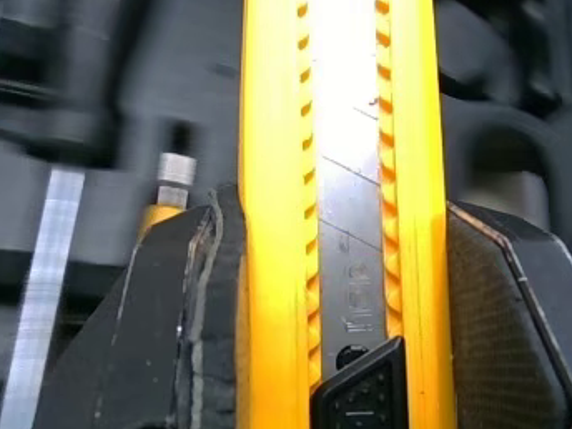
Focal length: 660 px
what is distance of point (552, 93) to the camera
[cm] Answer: Approx. 19.2 centimetres
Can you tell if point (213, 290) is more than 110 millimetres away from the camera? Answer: No
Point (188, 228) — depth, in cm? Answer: Approx. 8.2 centimetres
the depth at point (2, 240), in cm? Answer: Approx. 14.1 centimetres
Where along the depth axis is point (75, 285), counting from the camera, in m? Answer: Approx. 0.140 metres
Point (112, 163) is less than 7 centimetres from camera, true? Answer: No
